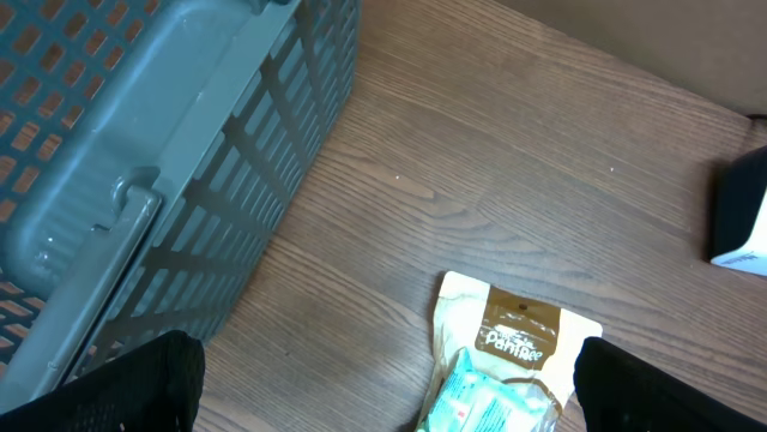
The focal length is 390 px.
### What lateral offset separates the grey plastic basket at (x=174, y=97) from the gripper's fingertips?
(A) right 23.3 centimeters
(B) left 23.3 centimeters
B

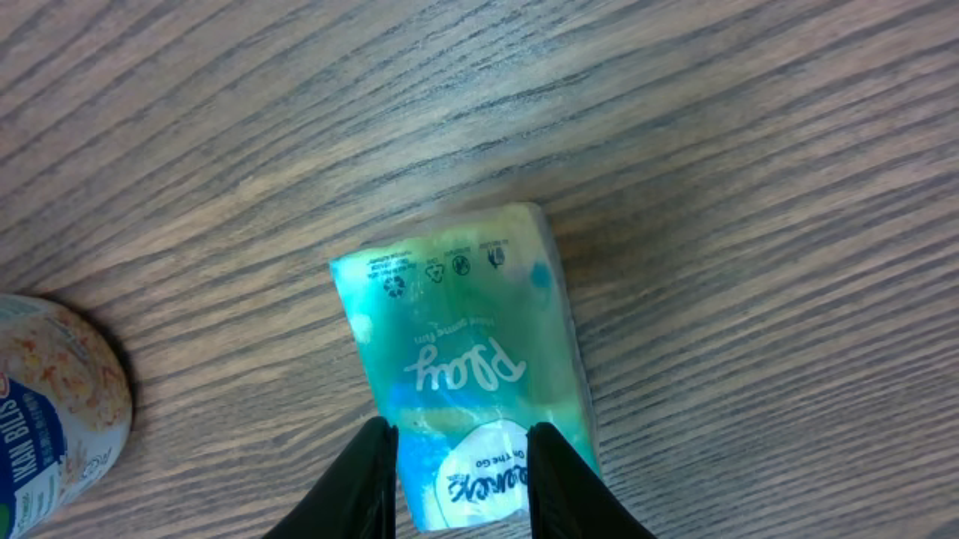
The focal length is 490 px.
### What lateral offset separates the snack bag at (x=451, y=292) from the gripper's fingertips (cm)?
left 0.4 centimeters

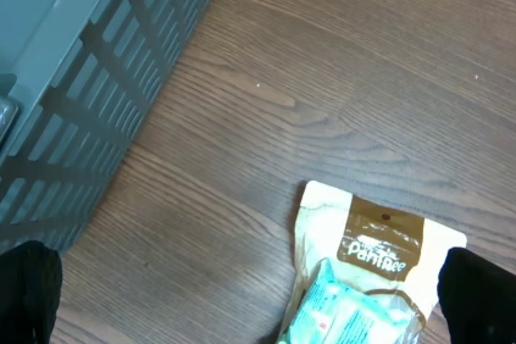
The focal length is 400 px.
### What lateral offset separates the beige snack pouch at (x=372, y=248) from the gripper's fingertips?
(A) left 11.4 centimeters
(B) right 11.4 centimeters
B

